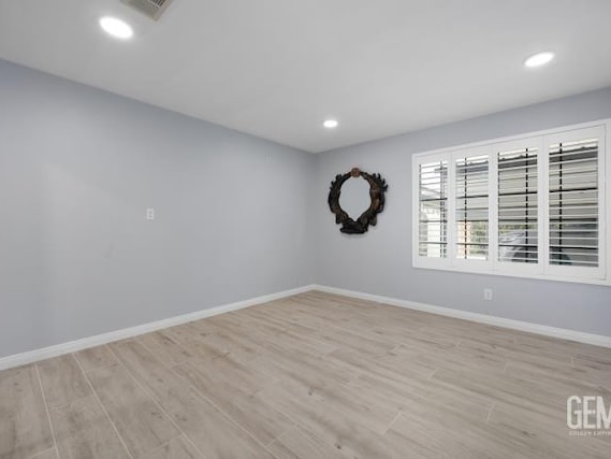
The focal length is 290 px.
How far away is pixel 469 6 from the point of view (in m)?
1.85

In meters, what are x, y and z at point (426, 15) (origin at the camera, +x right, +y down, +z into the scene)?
(0.82, -1.44, 1.93)

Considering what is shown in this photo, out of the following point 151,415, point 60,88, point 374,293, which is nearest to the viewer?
point 151,415

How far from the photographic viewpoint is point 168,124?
3470 mm

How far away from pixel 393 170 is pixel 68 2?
391 centimetres

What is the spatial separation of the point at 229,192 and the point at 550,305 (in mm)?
4148

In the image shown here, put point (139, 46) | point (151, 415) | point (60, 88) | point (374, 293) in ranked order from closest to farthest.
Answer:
point (151, 415), point (139, 46), point (60, 88), point (374, 293)

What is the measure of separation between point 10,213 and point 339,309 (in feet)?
12.3

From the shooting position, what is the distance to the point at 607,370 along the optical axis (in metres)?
2.38

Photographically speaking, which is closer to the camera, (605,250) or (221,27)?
(221,27)

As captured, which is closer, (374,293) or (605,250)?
(605,250)

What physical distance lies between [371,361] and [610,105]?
11.3 ft

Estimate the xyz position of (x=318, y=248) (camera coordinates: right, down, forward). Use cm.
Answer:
(25, 37, 548)

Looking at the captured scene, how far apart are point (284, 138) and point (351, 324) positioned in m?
2.98

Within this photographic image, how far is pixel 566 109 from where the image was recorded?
10.1 feet

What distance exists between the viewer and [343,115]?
3.64 metres

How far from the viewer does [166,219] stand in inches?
136

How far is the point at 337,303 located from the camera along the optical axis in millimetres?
4493

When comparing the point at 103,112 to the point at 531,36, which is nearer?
the point at 531,36

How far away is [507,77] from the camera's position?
8.84 feet

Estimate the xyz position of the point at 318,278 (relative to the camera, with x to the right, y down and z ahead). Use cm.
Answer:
(25, 95, 548)

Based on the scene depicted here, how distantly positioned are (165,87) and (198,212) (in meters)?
1.47

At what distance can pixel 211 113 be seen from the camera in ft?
11.8
